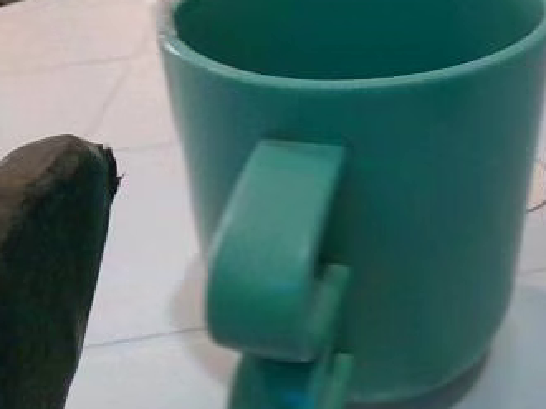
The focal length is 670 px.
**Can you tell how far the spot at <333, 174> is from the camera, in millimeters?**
103 mm, roughly.

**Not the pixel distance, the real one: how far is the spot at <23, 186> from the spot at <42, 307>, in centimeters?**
I'd say 1.4 cm.

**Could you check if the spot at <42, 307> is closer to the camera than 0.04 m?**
no

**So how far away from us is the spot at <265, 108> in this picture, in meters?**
0.108 m.

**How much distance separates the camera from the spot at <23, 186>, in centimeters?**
About 7.8 cm.

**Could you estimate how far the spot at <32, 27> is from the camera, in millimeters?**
It's about 427 mm away.

